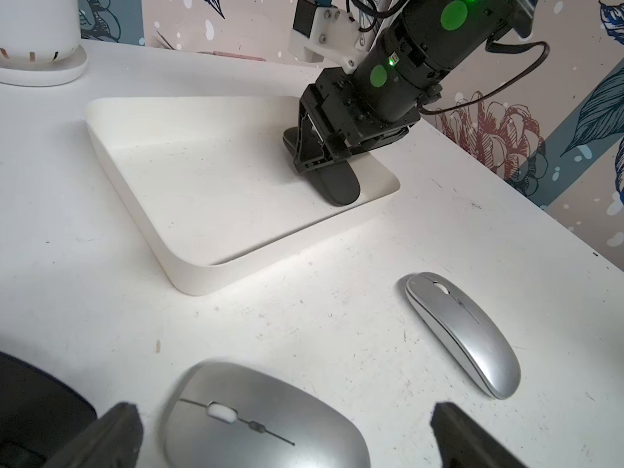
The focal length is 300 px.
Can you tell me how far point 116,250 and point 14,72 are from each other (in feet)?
0.71

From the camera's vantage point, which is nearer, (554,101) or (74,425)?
(74,425)

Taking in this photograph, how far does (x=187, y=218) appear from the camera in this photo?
0.808ft

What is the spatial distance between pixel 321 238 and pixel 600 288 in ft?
1.47

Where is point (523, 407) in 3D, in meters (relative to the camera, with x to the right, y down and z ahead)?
(0.172, 0.133, 0.259)

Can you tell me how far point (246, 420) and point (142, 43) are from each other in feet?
1.80

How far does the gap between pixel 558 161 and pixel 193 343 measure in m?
0.74

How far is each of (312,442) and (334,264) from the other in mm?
151

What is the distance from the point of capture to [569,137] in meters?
0.62

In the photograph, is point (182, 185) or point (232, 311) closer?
point (232, 311)

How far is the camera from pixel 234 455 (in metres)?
0.14

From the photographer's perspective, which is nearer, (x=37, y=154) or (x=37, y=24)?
(x=37, y=154)

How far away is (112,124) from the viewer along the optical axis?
0.838 ft

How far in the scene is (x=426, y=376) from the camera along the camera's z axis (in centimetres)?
24.1

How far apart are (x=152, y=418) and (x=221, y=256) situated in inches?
4.46

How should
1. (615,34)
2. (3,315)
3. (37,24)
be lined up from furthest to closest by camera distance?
1. (615,34)
2. (37,24)
3. (3,315)

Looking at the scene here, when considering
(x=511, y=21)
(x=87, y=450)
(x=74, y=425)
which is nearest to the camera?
(x=87, y=450)

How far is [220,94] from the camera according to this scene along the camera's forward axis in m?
0.43

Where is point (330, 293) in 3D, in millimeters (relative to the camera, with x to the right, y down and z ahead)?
(15, 48, 258)

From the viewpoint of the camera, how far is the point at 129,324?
17.6 centimetres

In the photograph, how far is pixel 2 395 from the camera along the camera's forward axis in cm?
11.3

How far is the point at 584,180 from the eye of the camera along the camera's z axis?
0.61 m

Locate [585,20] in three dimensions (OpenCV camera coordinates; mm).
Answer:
(465, -342, 569)
